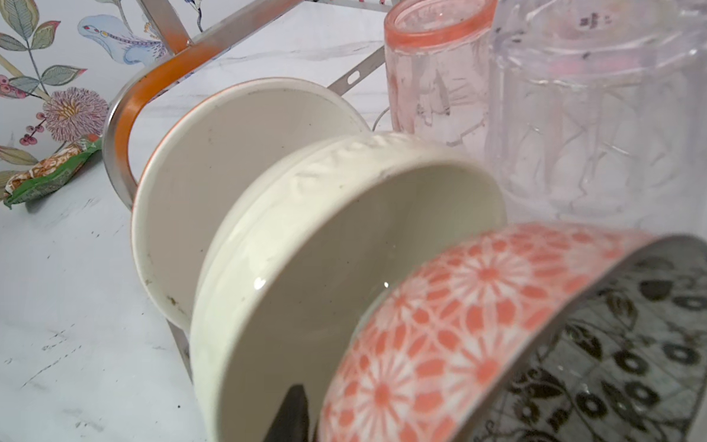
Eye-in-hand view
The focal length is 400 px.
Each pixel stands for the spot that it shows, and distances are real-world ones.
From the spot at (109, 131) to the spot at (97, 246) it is 9 in.
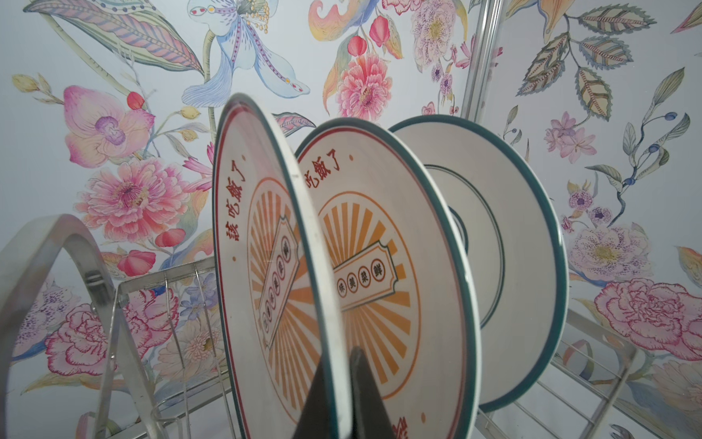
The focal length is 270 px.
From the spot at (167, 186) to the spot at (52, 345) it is 10 in.
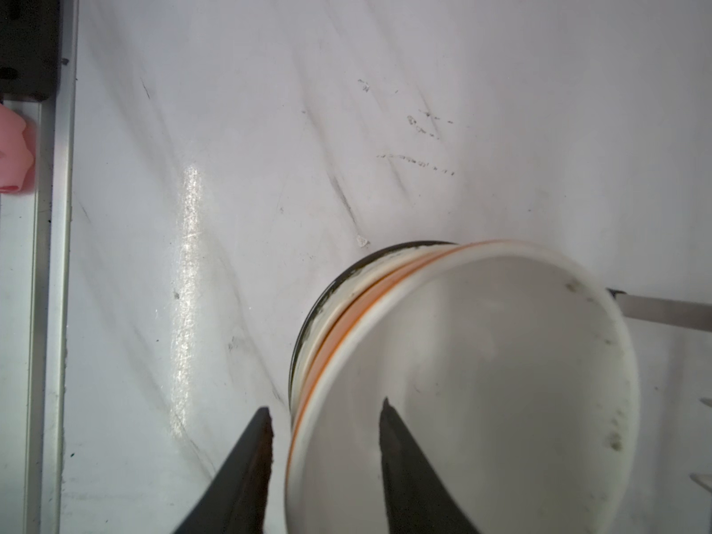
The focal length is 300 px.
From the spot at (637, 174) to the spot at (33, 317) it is 15 in.
